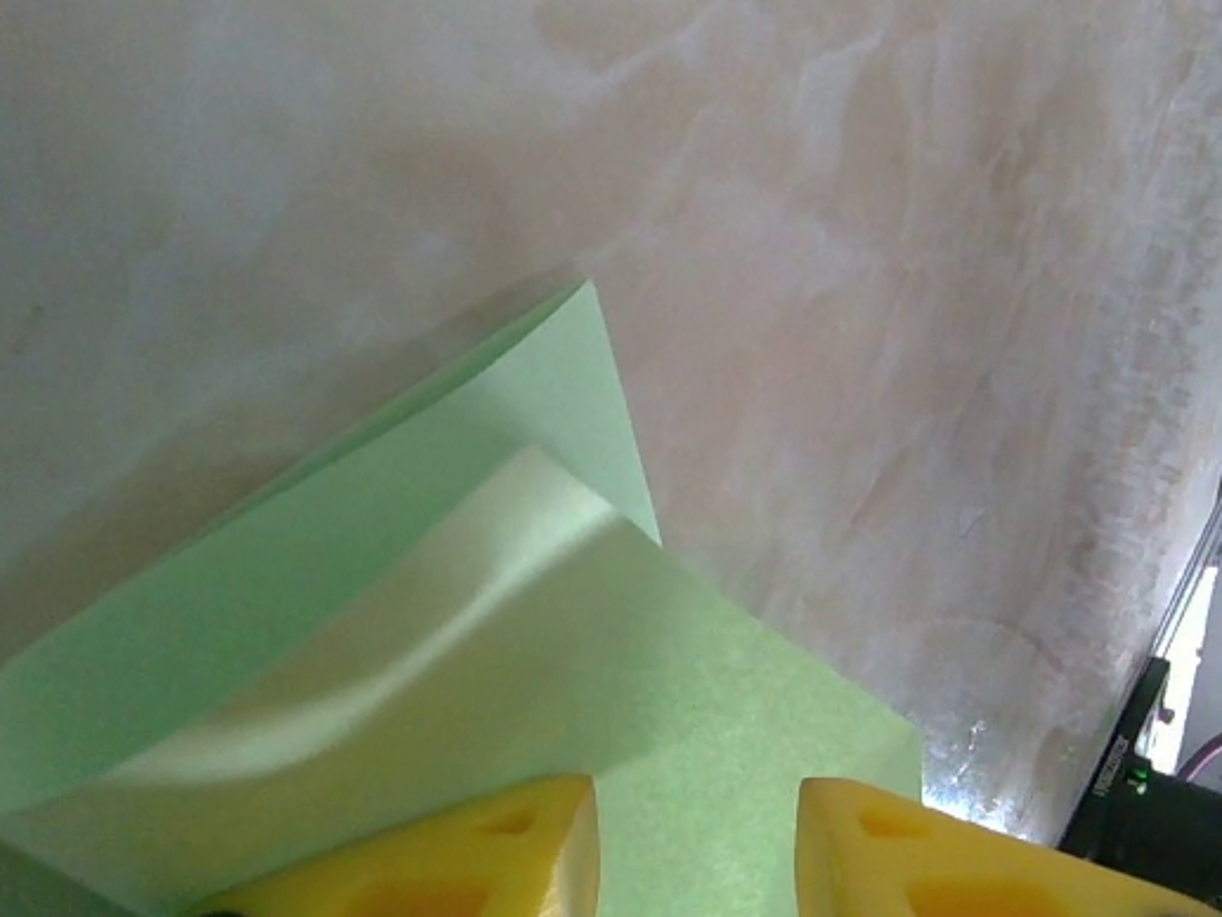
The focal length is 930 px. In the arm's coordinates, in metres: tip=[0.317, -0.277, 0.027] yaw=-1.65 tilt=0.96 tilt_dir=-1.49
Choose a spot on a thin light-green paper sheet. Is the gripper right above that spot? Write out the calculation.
Thin light-green paper sheet: at (447, 618)
Where the gripper would land: (622, 787)
Gap right in the picture ~ -0.019 m
Gap up in the picture ~ 0.027 m
Picture right, in the arm's axes = (cos(yaw), sin(yaw)) = (cos(-1.65), sin(-1.65)) = (-0.079, -0.997)
Picture up, in the arm's axes = (-sin(yaw), cos(yaw)) = (0.997, -0.079)
Move = gap right * picture right + gap up * picture up = -0.019 * (-0.079, -0.997) + 0.027 * (0.997, -0.079) = (0.028, 0.017) m
Goal = tip + move = (0.317, -0.277) + (0.028, 0.017) = (0.345, -0.260) m
Length of the move = sqrt(0.028**2 + 0.017**2) = 0.033 m
Lined up (within 0.02 m)? 0.033 >= 0.02, so no
